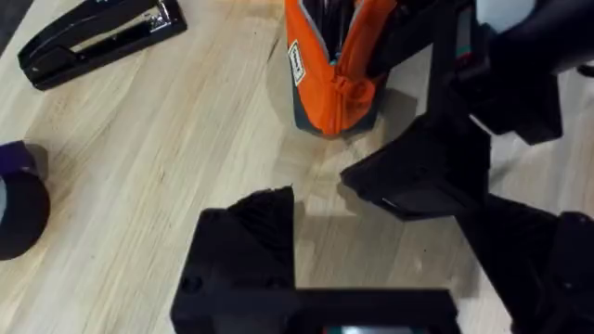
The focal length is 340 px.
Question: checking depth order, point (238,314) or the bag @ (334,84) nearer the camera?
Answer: For point (238,314) versus the bag @ (334,84), closer to the camera is point (238,314).

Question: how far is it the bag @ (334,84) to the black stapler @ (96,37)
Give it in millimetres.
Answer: Measured in 3D, the distance from the bag @ (334,84) to the black stapler @ (96,37) is 285 mm.

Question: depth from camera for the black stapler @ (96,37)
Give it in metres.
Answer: The camera is separated from the black stapler @ (96,37) by 0.370 m.

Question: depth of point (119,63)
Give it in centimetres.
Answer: Looking through the camera, point (119,63) is about 38.2 cm away.

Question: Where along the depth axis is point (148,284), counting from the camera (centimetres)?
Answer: Relative to the camera, point (148,284) sits at a depth of 32.0 cm.

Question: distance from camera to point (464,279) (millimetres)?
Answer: The distance from the camera to point (464,279) is 285 mm.

